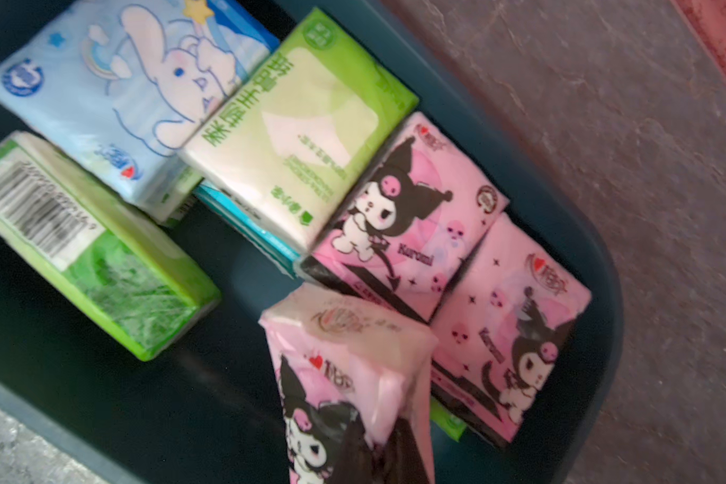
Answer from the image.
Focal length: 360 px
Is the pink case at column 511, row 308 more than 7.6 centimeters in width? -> nope
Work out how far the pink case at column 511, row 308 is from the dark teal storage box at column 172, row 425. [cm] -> 13.4
